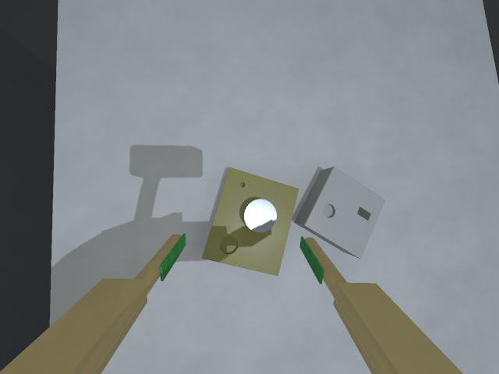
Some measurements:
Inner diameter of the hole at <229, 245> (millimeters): 21
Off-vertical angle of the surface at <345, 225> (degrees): 90
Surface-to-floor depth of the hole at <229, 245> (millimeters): 6
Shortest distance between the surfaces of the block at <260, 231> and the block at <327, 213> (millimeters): 13
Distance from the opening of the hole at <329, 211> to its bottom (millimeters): 5
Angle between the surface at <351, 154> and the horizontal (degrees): 0
